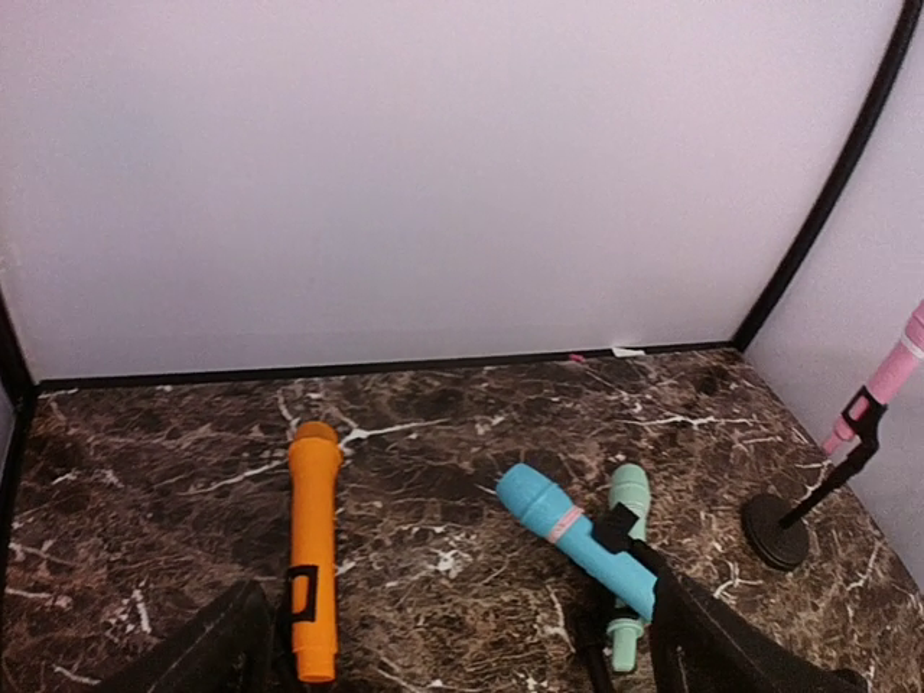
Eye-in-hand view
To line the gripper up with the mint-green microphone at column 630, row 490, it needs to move 0.181 m to the right.
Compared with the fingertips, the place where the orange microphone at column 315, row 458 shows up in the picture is higher.
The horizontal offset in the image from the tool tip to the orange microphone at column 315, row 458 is 0.119 m to the left.
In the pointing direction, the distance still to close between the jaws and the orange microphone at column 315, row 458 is 0.272 m.
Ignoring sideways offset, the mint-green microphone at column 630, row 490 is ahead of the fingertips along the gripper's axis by 0.312 m.
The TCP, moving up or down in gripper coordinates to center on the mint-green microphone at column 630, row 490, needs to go 0.237 m down.
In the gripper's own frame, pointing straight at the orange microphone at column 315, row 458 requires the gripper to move down.
